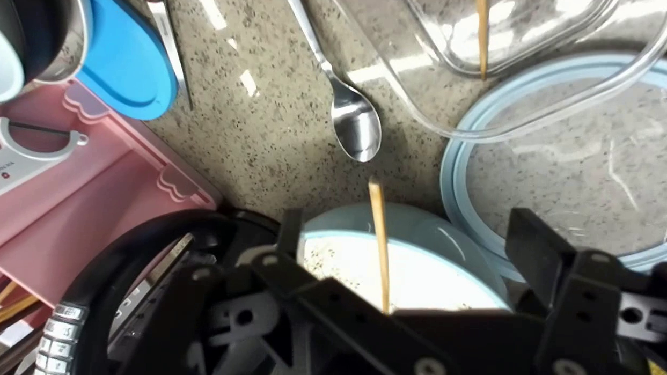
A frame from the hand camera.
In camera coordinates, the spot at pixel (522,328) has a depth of 9.2 cm.
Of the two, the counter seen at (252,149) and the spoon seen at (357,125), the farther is the counter.
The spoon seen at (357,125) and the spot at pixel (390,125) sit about 3.0 cm from each other.
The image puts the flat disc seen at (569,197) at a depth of 28.8 cm.
